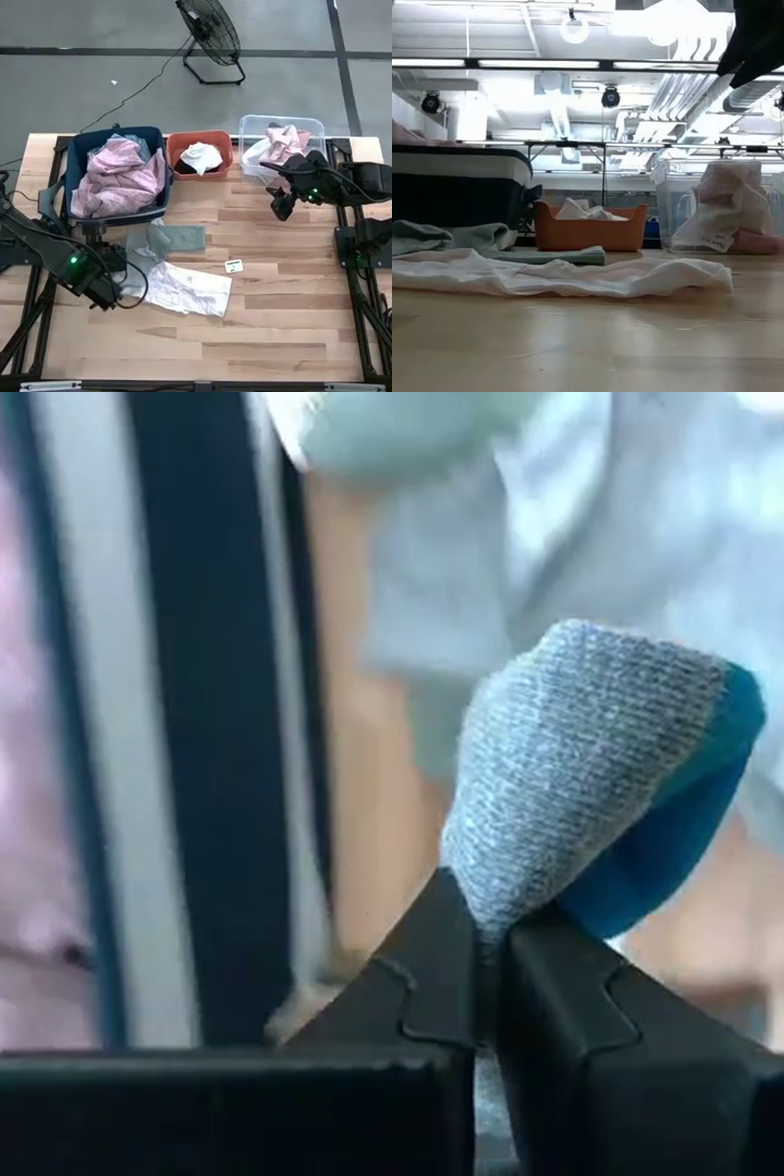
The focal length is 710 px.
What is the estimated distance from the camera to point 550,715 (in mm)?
82

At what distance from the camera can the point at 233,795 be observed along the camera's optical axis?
0.772 feet

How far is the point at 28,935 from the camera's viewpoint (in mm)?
173

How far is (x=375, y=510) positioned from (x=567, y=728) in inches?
6.69

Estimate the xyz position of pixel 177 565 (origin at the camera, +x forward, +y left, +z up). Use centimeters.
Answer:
(20.3, 6.1, 6.3)

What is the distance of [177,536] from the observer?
203 millimetres

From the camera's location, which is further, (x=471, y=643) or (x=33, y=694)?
(x=471, y=643)

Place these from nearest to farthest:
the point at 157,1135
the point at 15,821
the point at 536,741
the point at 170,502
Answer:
the point at 157,1135 → the point at 536,741 → the point at 15,821 → the point at 170,502

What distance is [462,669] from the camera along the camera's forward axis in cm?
22.0

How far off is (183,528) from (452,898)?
161mm

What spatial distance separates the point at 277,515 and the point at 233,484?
30 millimetres

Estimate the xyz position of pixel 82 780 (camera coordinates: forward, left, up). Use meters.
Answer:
(0.168, 0.074, 0.001)

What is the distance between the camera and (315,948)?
0.971 feet

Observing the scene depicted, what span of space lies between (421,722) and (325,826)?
68 mm

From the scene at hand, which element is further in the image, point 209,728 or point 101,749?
point 209,728

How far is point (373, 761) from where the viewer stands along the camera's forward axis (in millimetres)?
271

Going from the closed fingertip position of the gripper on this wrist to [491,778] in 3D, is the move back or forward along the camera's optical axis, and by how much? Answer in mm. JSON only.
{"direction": "back", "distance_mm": 22}

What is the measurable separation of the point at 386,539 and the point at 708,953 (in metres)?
0.169

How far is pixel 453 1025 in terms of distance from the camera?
0.203ft

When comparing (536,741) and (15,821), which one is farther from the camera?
(15,821)

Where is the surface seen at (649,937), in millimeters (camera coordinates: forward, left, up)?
(232, -86, -51)

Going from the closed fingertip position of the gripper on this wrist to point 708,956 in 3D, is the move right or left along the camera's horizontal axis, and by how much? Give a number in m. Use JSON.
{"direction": "right", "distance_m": 0.089}

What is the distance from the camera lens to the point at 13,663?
16.1 cm

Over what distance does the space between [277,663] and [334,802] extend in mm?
60

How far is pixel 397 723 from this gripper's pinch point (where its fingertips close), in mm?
160

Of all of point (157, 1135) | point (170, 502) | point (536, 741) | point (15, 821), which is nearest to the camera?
point (157, 1135)

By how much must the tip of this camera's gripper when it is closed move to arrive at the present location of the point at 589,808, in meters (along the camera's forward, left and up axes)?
(-0.027, -0.010, 0.017)
